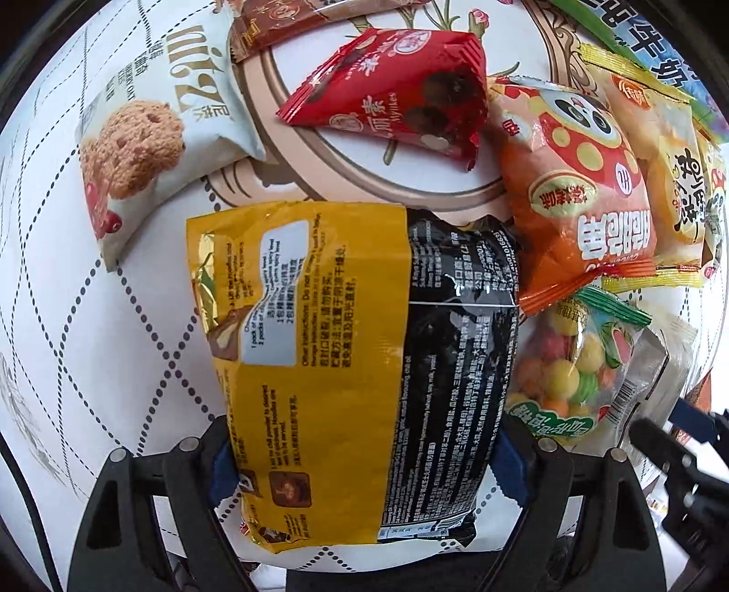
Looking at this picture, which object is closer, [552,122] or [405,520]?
[405,520]

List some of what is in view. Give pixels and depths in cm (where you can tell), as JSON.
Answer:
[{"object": "cookie packet", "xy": [151, 119]}, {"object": "orange panda bag", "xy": [574, 200], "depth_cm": 10.5}, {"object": "yellow-and-black noodle pack", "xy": [356, 364], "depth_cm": 6.6}]

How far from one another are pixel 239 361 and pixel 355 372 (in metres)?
0.03

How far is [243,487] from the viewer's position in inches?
2.75

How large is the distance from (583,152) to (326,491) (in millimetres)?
197

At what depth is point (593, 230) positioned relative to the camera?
108 mm

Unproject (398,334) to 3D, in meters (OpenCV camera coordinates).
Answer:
(0.007, 0.006, 0.065)

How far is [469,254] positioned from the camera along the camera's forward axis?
2.75 inches

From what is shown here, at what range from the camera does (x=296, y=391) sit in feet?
0.21

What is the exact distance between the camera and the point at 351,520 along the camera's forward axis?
7.4cm

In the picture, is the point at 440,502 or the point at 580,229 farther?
the point at 580,229

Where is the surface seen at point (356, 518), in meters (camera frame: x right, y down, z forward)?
(-0.003, 0.070, 0.074)

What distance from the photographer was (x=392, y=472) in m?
0.07

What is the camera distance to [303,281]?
0.206ft

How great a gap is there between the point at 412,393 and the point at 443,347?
1.4 centimetres

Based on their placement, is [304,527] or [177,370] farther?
[177,370]

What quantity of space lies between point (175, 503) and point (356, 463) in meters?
0.05

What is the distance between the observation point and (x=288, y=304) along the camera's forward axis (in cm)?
6.3
